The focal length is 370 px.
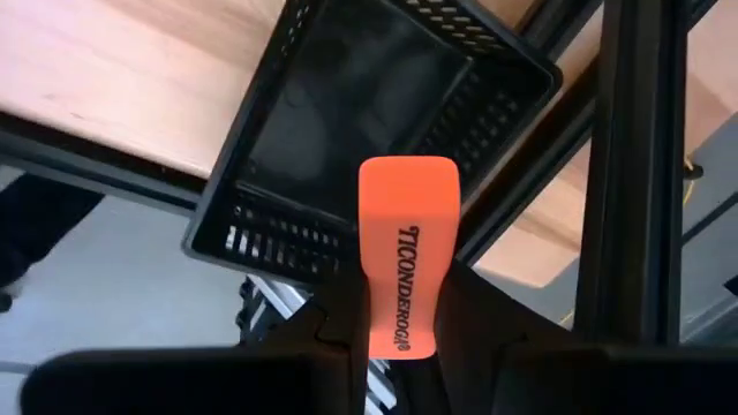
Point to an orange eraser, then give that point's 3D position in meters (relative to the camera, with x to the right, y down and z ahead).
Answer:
(406, 247), at (0.009, 0.009, 0.085)

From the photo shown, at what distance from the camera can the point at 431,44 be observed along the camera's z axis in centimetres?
18.8

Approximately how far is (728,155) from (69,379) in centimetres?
39.1

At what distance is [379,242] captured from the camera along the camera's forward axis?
0.08 metres

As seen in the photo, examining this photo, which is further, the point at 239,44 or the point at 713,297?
the point at 713,297

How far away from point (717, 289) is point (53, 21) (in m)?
0.58

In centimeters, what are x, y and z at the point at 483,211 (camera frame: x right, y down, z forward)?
(7.6, 0.4, 24.6)

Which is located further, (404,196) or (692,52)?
(692,52)

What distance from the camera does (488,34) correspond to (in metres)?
0.15

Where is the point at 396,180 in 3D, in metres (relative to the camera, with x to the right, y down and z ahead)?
(0.006, -0.005, 0.080)

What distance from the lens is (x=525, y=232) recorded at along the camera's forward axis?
0.931 ft

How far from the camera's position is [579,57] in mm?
202

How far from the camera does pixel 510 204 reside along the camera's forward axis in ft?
0.79

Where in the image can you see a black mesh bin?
[347, 128]

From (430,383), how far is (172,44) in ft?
0.67

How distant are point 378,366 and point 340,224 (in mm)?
88

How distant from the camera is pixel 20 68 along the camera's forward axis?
17.0cm

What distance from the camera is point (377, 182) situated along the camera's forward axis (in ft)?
0.26

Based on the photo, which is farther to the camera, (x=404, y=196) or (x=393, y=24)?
(x=393, y=24)
